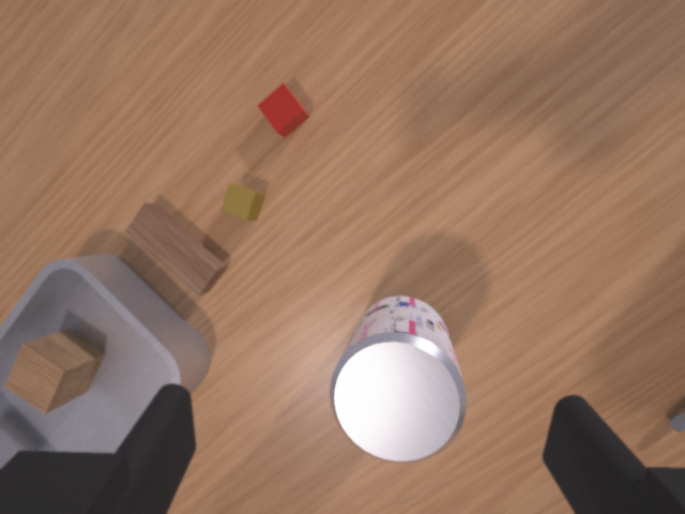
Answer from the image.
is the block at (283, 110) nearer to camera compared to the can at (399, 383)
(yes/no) No.
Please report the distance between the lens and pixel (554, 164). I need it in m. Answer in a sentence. Pixel (554, 164) sits about 0.283 m away.
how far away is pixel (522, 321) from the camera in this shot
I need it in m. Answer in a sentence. It's about 0.297 m away.
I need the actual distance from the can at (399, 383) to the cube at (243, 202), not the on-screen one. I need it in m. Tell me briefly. approx 0.182 m
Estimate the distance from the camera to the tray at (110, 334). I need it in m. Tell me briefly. Around 0.360 m.
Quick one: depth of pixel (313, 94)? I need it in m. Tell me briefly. Depth: 0.309 m.
